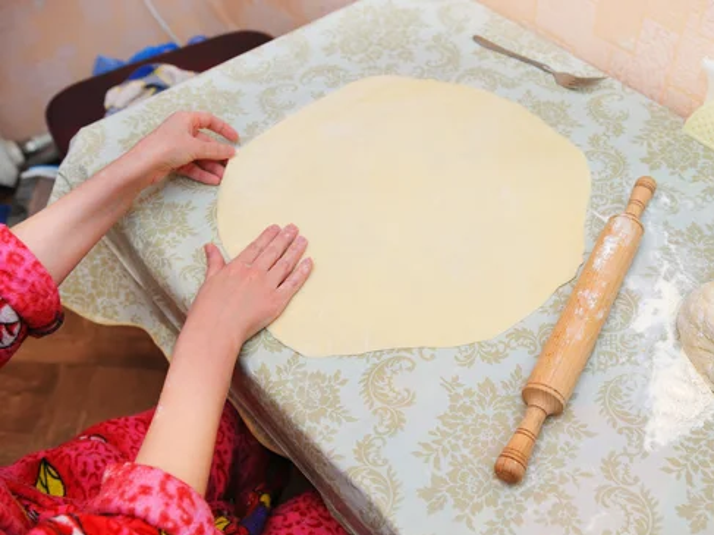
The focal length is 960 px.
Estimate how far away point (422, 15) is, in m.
1.614
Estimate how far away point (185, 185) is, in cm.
133.7
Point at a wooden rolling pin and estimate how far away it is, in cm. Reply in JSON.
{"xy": [575, 329], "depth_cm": 111.0}
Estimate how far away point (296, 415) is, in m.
1.104
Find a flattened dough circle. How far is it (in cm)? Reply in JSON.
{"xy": [411, 214], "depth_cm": 129.6}
